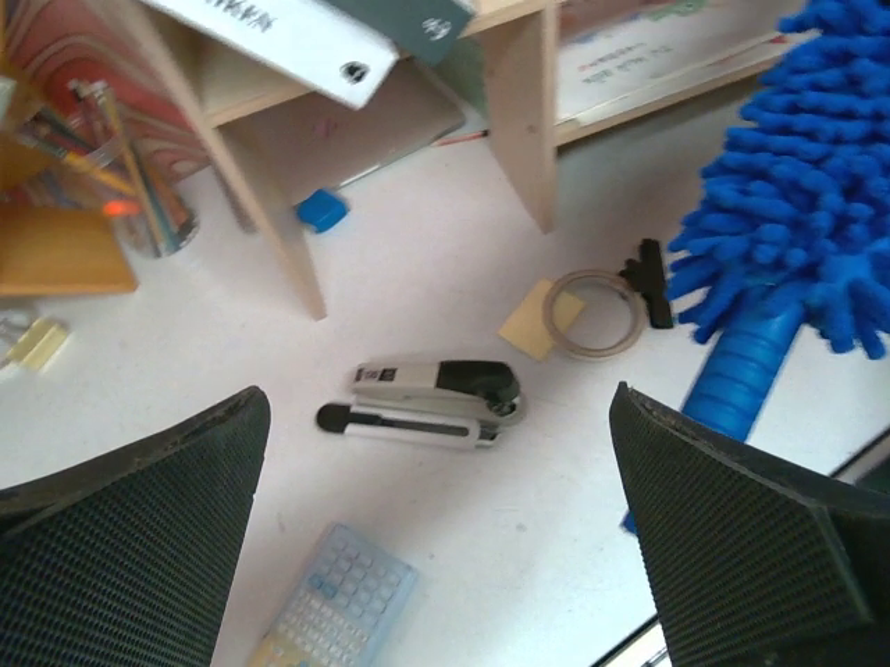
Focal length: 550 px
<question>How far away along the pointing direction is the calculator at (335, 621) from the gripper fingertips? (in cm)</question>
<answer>1.0 cm</answer>
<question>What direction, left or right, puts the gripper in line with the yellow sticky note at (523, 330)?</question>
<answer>right</answer>
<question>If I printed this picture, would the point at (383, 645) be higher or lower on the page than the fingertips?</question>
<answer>lower</answer>
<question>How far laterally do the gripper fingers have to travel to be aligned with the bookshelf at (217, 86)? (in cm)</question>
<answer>left by 15.1 cm</answer>
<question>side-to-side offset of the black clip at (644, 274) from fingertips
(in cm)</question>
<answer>right by 19.2 cm</answer>
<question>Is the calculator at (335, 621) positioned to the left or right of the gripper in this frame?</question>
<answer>left</answer>
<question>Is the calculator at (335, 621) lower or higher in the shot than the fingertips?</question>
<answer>lower</answer>
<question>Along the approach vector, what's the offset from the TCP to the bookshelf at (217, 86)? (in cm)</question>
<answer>27.9 cm</answer>
